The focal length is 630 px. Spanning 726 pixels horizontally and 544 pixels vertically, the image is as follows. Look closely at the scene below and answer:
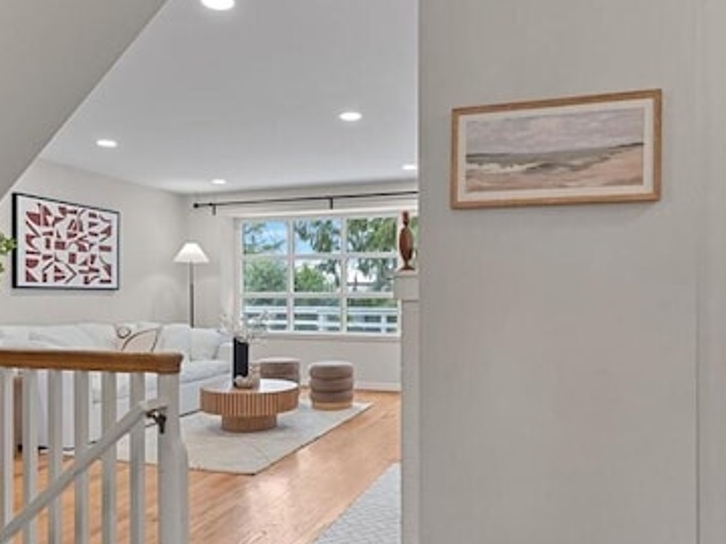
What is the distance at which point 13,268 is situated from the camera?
5.44 metres

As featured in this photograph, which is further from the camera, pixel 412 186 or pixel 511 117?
pixel 412 186

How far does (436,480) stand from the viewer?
2124mm

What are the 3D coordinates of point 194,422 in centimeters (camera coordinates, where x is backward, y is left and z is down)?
(-519, 141, 126)

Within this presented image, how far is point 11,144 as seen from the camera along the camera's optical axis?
223cm

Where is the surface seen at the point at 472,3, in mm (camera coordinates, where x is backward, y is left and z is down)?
(-2123, -360, -884)

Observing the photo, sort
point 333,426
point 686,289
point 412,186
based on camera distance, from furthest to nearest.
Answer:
point 412,186 > point 333,426 > point 686,289

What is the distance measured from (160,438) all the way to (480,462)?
3.38 feet

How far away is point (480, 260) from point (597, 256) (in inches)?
14.2

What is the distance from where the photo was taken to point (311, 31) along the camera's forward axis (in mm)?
3102

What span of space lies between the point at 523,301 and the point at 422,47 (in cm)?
92

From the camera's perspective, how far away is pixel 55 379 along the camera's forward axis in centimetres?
212

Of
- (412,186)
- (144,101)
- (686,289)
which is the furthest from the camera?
(412,186)

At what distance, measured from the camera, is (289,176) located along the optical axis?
6.89m

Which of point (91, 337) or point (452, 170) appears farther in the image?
point (91, 337)

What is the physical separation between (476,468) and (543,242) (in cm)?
77

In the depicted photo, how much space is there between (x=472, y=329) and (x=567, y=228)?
1.44 feet

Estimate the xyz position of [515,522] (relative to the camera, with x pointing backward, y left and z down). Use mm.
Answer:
(-2022, -490, 811)

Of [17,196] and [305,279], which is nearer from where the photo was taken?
[17,196]

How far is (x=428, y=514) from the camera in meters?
2.13

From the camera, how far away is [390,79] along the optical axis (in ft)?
12.6

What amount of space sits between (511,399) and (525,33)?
3.88 feet

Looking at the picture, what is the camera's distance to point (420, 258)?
7.16ft
